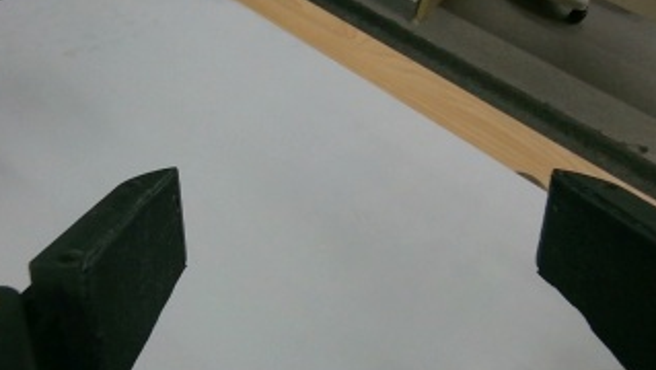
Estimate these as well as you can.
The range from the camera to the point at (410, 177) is 395 mm.
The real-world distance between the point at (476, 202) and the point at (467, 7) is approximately 1485 mm.
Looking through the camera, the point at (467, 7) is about 1647 mm away.
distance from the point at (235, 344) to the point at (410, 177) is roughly 198 mm
